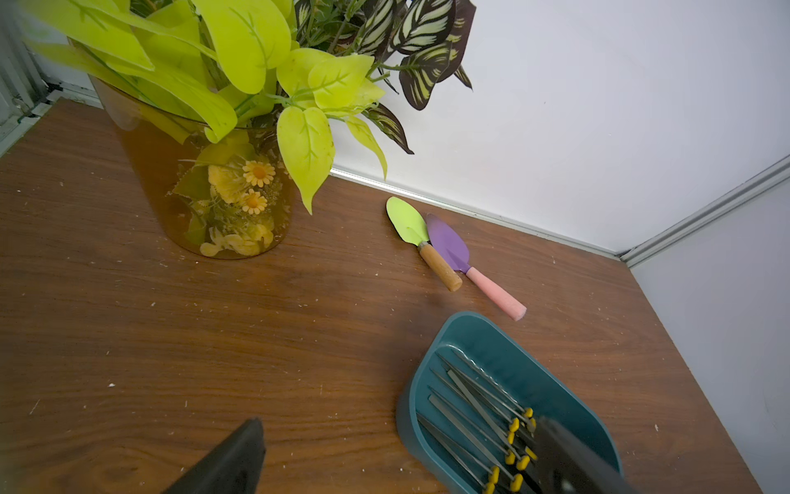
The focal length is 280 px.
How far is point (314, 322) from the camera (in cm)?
32.2
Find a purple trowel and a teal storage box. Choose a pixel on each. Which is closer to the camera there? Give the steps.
Purple trowel: at (448, 244), depth ≈ 47.4 cm
Teal storage box: at (470, 333), depth ≈ 34.8 cm
Depths: 34.8 < 47.4
Closer to the camera: teal storage box
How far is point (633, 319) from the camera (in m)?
0.602
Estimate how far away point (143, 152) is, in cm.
21.6
